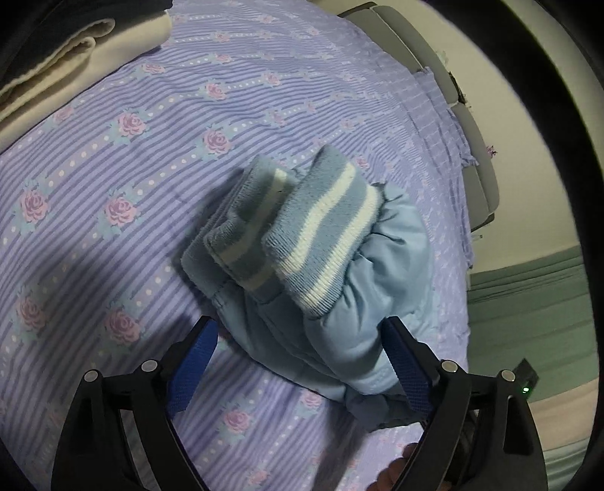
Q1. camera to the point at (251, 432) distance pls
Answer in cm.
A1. 13.4 centimeters

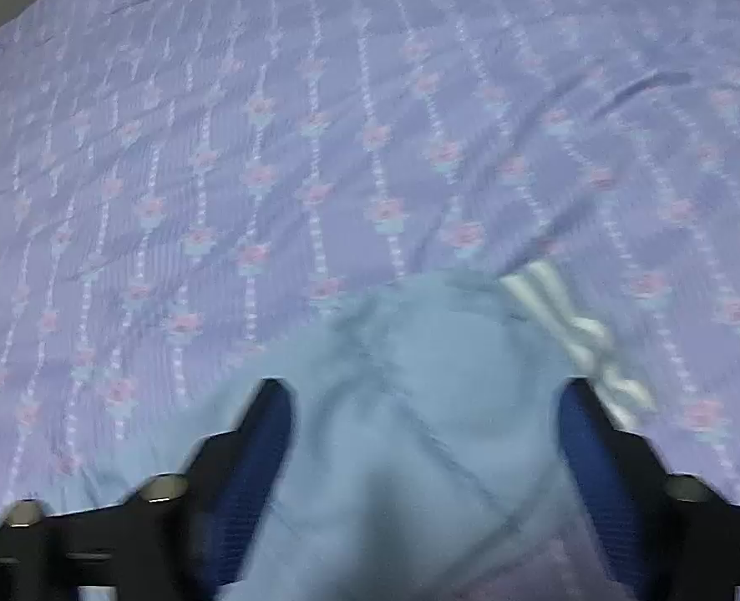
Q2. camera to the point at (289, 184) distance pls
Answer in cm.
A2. 38.9 centimeters

